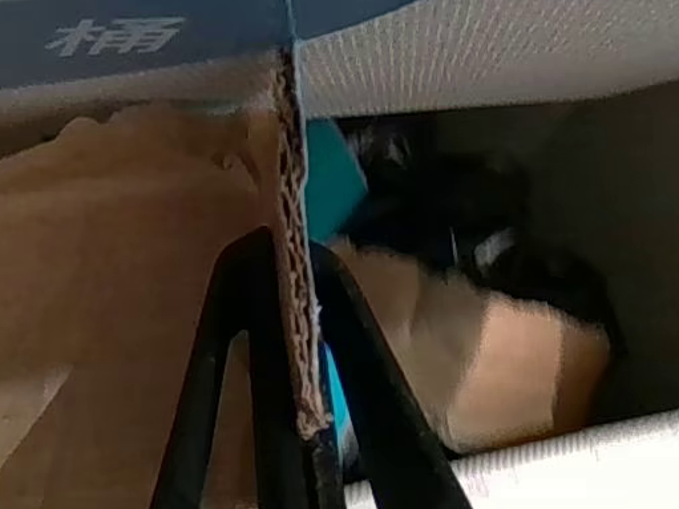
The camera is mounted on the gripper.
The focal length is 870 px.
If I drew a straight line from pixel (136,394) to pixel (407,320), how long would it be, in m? 0.084
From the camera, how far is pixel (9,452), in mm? 130
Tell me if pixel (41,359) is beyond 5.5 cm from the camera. yep
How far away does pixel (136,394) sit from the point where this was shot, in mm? 133
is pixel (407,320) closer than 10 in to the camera yep
